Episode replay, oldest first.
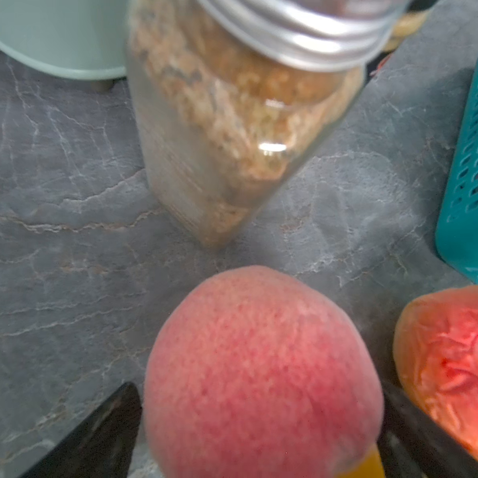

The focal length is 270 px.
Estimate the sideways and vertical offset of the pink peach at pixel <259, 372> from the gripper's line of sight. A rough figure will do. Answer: Right by 1 mm; up by 33 mm.
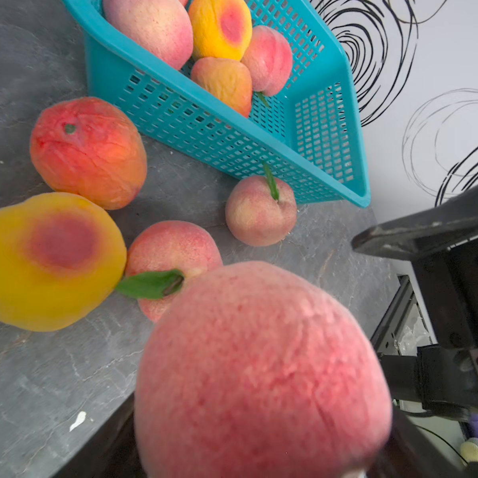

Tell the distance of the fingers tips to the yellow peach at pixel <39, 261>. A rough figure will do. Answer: 120 mm.
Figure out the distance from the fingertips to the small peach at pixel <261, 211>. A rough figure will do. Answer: 188 mm.
